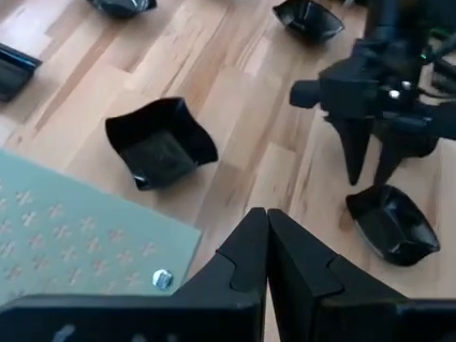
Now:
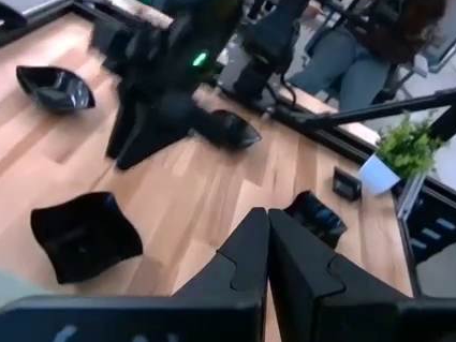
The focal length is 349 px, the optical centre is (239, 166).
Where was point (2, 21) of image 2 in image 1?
out of view
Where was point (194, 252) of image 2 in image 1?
[272, 157]
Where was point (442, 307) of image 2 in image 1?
on the gripper
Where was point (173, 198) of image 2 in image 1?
[246, 102]
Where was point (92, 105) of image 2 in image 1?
[154, 5]
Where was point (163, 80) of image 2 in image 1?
out of view
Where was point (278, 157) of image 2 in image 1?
hidden
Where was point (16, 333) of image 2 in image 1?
on the gripper
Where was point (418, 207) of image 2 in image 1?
out of view
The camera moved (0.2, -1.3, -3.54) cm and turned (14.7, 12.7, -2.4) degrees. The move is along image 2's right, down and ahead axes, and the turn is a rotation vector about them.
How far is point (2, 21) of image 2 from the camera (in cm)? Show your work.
Same point in image 1: out of view, so can't triangulate
Estimated depth: about 51.4 cm
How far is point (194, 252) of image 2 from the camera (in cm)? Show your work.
Same point in image 1: (272, 157)
Lens distortion: small
With the camera's turn undone = (272, 157) rotated by (-14.7, -12.7, 2.4) degrees = (192, 248)
Disparity in y = 248 - 252 = -4 px, too small to triangulate
Estimated depth: about 42.3 cm
